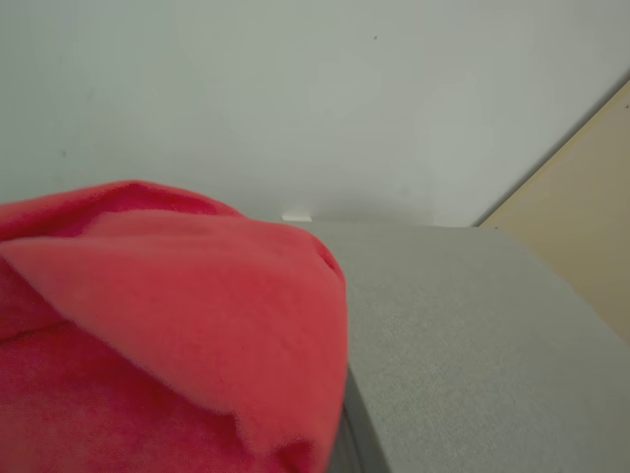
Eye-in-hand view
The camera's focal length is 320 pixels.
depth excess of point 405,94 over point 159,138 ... 4.2 inches
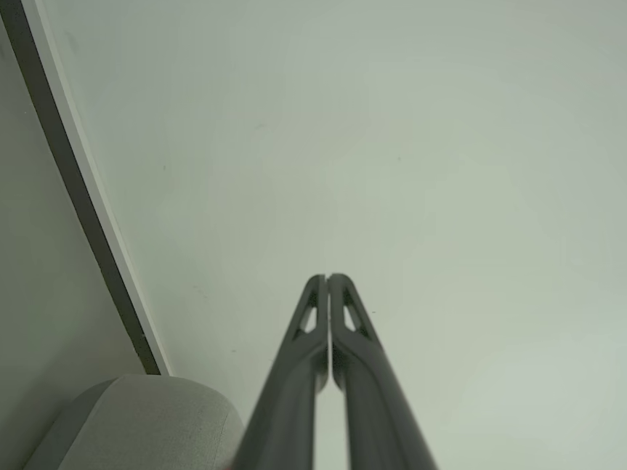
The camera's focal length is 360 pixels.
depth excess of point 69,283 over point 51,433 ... 3.8 inches
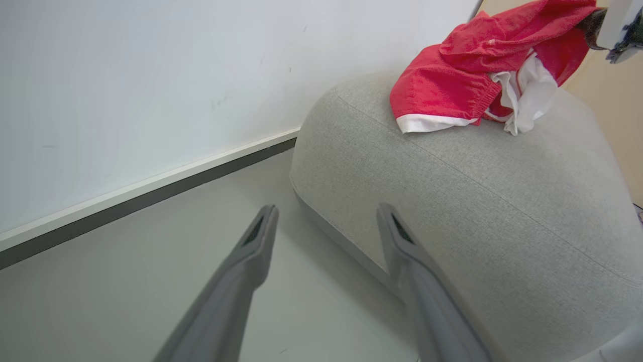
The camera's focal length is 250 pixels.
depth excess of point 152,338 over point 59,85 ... 2.2 inches
